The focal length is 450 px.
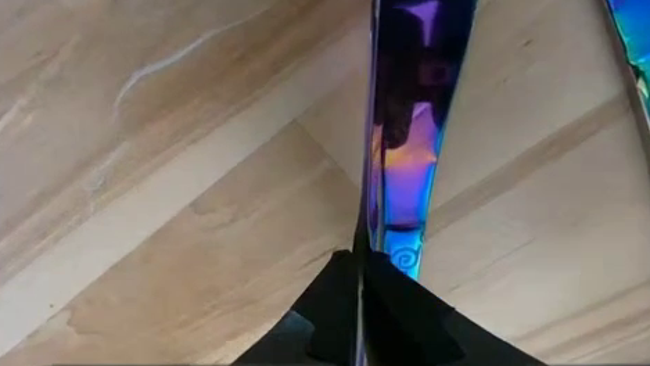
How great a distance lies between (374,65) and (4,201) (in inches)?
3.86

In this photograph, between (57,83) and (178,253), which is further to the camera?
(178,253)

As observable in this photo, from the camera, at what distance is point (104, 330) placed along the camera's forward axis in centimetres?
13.8

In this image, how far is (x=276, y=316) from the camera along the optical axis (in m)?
0.14

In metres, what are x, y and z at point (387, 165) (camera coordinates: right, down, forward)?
(0.014, -0.004, 0.105)

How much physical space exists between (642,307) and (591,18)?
0.325 ft

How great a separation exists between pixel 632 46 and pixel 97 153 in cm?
12.3

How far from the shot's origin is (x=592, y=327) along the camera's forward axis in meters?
0.15

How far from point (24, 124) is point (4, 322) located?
7.2 centimetres

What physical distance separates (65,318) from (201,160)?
7.3 cm

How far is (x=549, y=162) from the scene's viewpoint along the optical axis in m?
0.11

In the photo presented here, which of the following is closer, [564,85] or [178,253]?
[564,85]

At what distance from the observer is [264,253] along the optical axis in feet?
0.41

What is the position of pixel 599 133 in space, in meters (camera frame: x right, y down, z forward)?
(0.067, -0.012, 0.110)

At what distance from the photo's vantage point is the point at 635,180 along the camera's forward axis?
0.384 ft

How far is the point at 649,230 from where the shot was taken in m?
0.13

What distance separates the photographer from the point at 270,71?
98 millimetres

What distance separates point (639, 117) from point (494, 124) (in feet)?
0.12

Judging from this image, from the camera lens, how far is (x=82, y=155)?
0.11m

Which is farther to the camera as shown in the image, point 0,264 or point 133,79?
point 0,264

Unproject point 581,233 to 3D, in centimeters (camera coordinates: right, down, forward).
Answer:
(7.2, 1.4, 12.6)
